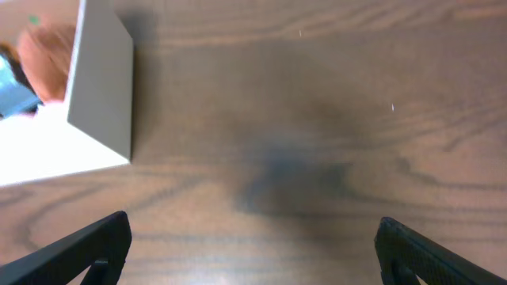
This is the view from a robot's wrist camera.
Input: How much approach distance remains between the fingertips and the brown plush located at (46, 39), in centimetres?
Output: 18.9 cm
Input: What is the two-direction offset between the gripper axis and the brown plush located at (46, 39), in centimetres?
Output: left 19.8 cm and up 5.8 cm
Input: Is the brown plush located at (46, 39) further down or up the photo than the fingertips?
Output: up
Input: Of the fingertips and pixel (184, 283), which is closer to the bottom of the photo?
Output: pixel (184, 283)
